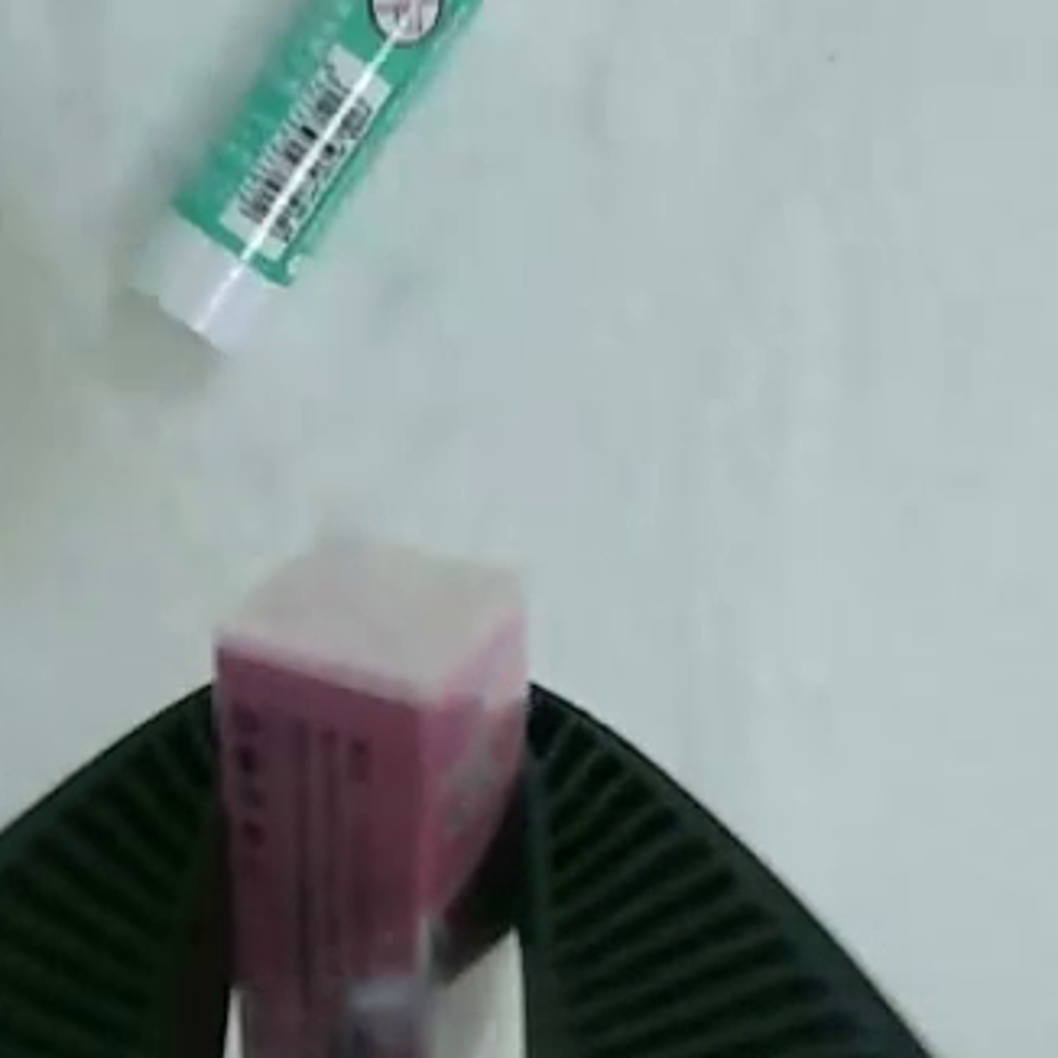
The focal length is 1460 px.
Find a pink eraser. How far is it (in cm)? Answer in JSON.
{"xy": [368, 1023], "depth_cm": 11.5}
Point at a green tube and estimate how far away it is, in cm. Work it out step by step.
Pixel: (306, 111)
Edges: (283, 35), (405, 116)
Size in pixels = √((405 - 283)² + (116 - 35)²) = 146 px
True size ≈ 2.0 cm
Depth = focal length · true size / size in pixels = 1460 · 2.0 / 146 = 20.0 cm
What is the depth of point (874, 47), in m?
0.205
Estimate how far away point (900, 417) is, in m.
0.213
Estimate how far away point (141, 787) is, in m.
0.116
